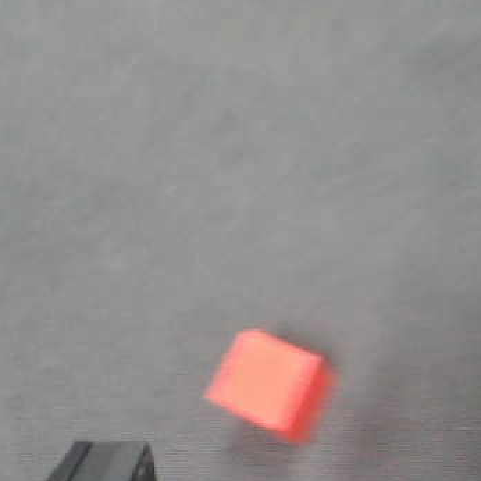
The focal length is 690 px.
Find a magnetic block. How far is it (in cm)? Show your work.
Location: (271, 382)
Opposite edges: (254, 422), (294, 345)
Size in pixels = sqrt((294 - 254)^2 + (422 - 345)^2) = 87 px
True size: about 3.7 cm
Depth = focal length * true size / size in pixels = 690 * 3.7 / 87 = 29.3 cm
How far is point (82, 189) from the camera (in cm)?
39.2
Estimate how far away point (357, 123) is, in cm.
37.4
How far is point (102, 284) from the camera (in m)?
0.364
